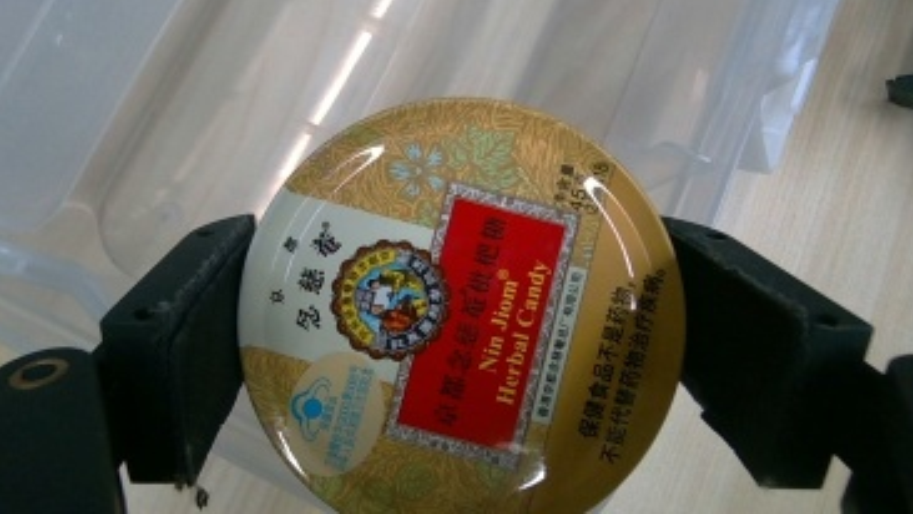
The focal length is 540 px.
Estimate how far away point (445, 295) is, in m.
0.081
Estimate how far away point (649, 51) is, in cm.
23.5
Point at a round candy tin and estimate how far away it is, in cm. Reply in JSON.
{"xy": [460, 323], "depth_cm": 8.1}
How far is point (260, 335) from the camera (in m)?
0.082
